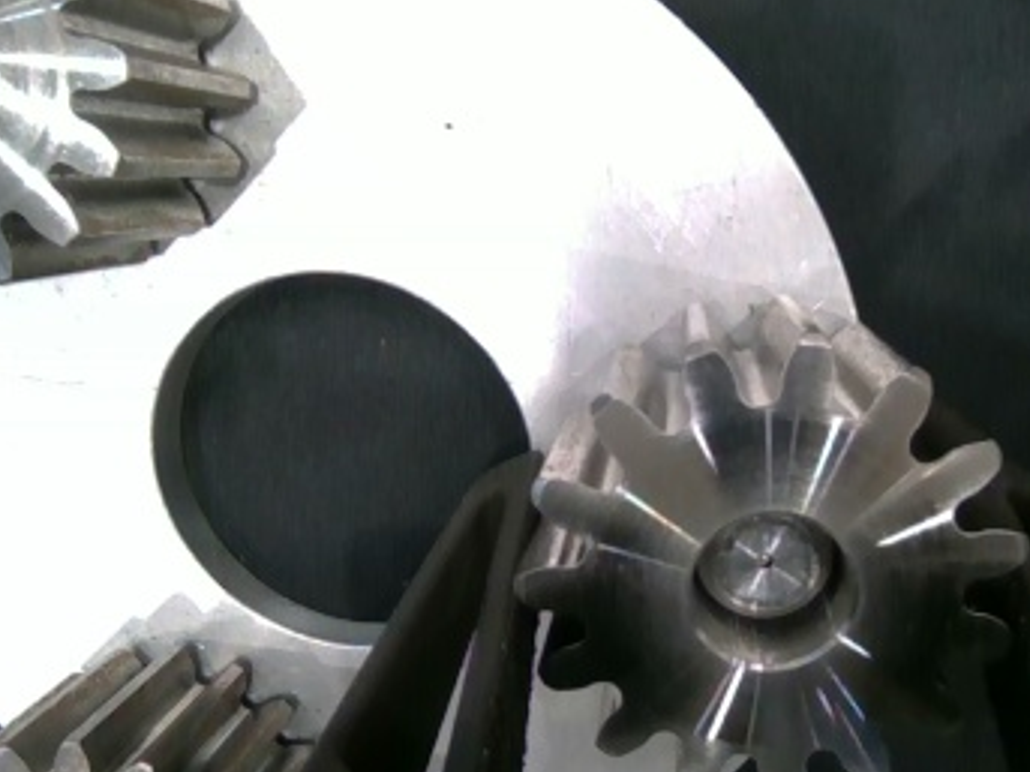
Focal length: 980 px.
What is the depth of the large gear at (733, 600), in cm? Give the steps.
Real size ≈ 4.6 cm
Edge pixels: (623, 751), (906, 367)
Apparent size = √((906 - 623)² + (751 - 367)²) = 477 px
Distance = focal length × real size / apparent size = 980 × 4.6 / 477 = 9.5 cm
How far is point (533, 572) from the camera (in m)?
0.095
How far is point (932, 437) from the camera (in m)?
0.104
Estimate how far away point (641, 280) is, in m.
0.116
